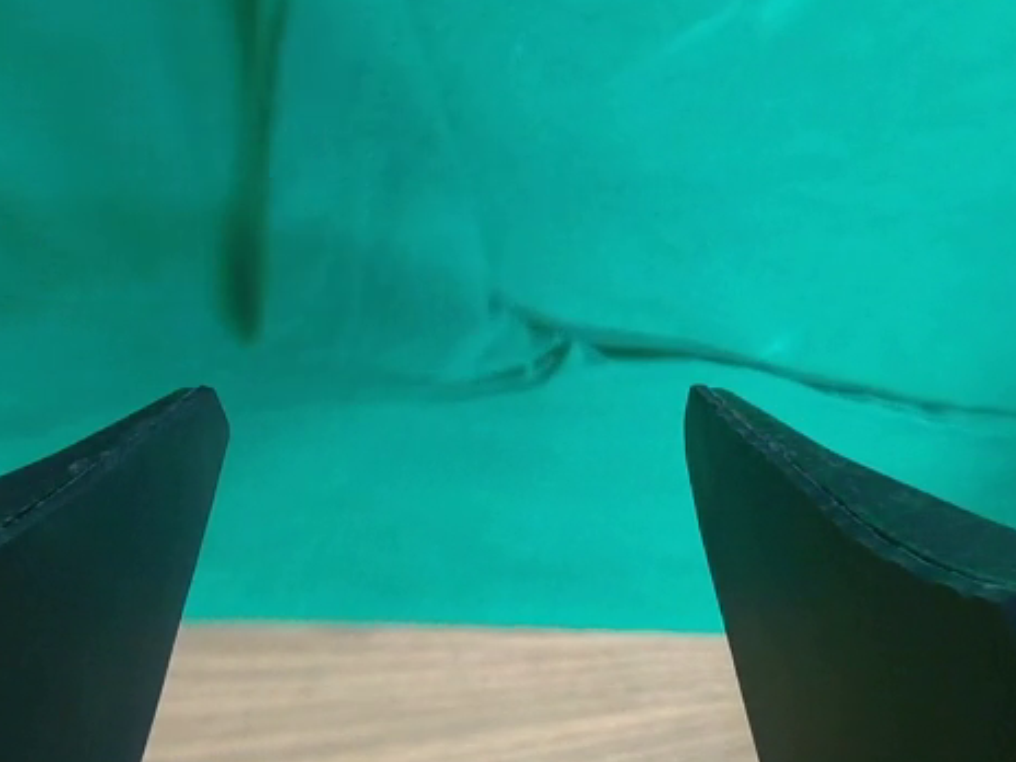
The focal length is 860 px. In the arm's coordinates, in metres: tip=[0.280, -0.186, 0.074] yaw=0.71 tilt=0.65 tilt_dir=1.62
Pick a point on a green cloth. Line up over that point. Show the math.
Green cloth: pixel (758, 86)
Spot straight below the gripper: (353, 295)
Gap right in the image ≈ 0.110 m
Gap up in the image ≈ 0.041 m
Image right, in the arm's axes = (cos(yaw), sin(yaw)) = (cos(0.71), sin(0.71)) = (0.758, 0.652)
Image up, in the arm's axes = (-sin(yaw), cos(yaw)) = (-0.652, 0.758)
Move = gap right × image right + gap up × image up = 0.110 × (0.758, 0.652) + 0.041 × (-0.652, 0.758) = (0.057, 0.103) m
Goal = tip + move = (0.280, -0.186) + (0.057, 0.103) = (0.337, -0.083) m
Distance to move = √(0.057² + 0.103²) = 0.118 m
Lined up to begin with (within 0.02 m)? 0.118 ≥ 0.02, so no
